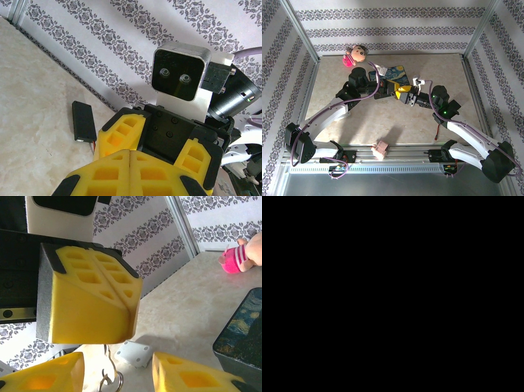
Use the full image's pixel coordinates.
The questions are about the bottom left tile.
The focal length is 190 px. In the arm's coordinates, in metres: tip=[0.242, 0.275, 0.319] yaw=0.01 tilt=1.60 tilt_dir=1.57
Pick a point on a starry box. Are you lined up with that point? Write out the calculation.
Starry box: at (246, 326)
Where the gripper would land if lowered vertically: (118, 361)
Error right in the image ≈ 0.135 m
Error up in the image ≈ 0.199 m
Image right, in the arm's axes = (cos(yaw), sin(yaw)) = (cos(0.01), sin(0.01)) = (1.000, 0.010)
Image up, in the arm's axes = (-sin(yaw), cos(yaw)) = (-0.010, 1.000)
Move = error right · image right + error up · image up = 0.135 · (1.000, 0.010) + 0.199 · (-0.010, 1.000) = (0.133, 0.200) m
New position = tip + move = (0.242, 0.275) + (0.133, 0.200) = (0.375, 0.475) m
Distance to move = √(0.133² + 0.200²) = 0.240 m
Lined up (within 0.02 m)? 0.240 ≥ 0.02, so no
